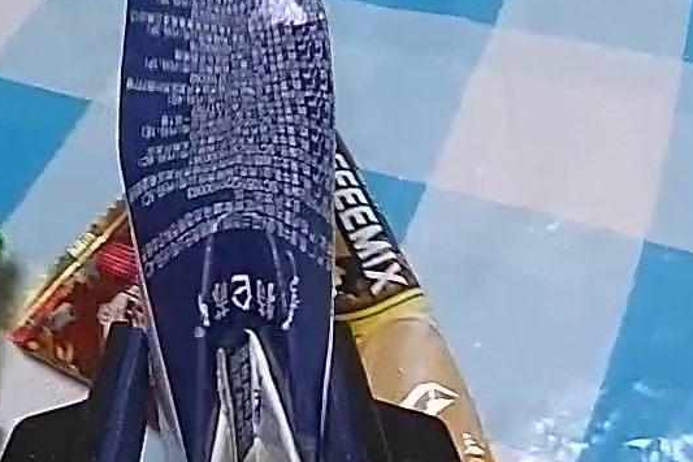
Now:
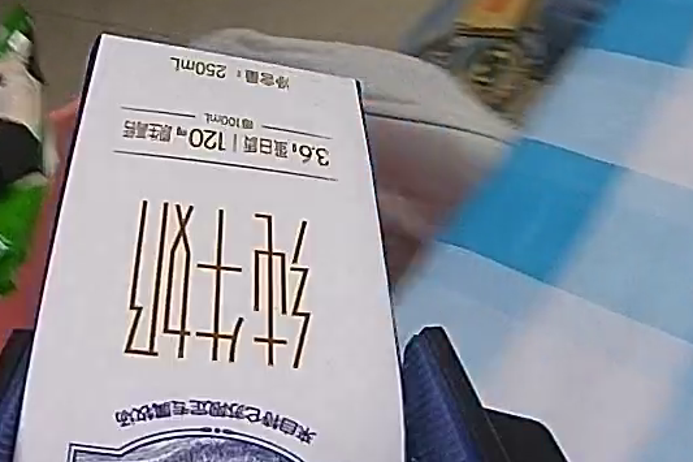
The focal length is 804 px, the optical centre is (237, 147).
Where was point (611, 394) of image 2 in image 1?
out of view
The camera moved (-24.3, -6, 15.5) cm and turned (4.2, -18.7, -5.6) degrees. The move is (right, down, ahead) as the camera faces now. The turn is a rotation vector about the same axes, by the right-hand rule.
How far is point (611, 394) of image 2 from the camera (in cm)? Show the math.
Same point in image 1: out of view, so can't triangulate
Depth by eye ≈ 21.6 cm
